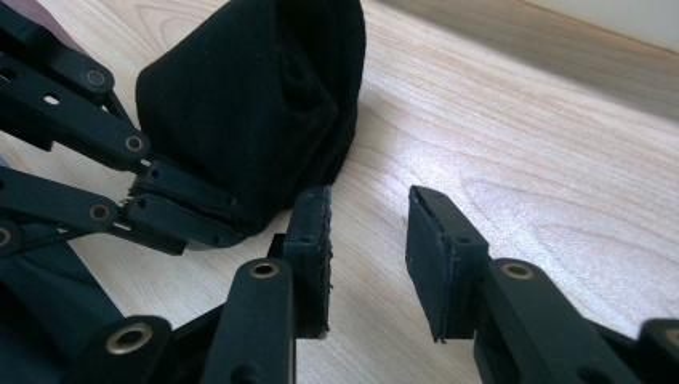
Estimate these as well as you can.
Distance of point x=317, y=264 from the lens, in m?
0.066 m.
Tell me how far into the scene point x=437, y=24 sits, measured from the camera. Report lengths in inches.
It's 6.0 in away.
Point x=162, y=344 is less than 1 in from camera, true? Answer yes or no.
no
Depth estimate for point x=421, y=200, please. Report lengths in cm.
Close to 8.7 cm.
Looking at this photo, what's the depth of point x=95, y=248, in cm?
Point x=95, y=248 sits about 17.5 cm away.
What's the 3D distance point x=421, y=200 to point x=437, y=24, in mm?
101 mm or so.
